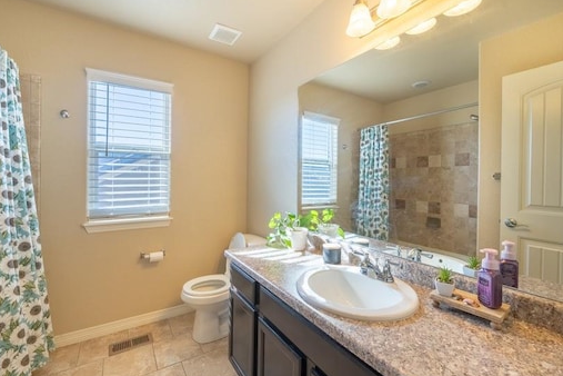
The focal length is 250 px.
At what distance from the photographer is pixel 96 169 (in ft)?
6.31

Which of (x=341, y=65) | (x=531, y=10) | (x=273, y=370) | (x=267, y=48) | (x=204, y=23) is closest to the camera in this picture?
(x=531, y=10)

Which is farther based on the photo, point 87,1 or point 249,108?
point 249,108

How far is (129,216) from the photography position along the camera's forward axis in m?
2.06

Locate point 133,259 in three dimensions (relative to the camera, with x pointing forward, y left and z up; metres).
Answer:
(2.09, 1.25, -0.59)

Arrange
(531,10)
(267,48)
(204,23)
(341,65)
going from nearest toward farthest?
(531,10) → (341,65) → (204,23) → (267,48)

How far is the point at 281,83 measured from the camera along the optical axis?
211cm

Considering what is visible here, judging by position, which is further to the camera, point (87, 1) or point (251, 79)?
point (251, 79)

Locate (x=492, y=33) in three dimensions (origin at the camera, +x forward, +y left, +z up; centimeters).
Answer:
(100, -81, 60)

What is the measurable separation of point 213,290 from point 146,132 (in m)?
1.42

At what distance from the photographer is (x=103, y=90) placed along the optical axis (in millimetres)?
1913

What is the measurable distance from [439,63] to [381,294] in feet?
3.47

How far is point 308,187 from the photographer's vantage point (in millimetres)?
1891

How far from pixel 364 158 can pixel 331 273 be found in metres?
0.70

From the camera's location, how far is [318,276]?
48.1 inches

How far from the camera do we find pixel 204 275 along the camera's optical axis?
2443mm

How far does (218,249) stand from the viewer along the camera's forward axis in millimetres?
2509

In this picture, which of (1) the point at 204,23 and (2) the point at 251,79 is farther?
(2) the point at 251,79

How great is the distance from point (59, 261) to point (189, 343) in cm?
113

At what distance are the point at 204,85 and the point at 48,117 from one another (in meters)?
1.22

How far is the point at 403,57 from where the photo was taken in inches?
50.5

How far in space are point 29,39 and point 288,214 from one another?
7.17ft

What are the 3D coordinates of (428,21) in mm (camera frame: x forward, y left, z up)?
(1163, -664, 762)
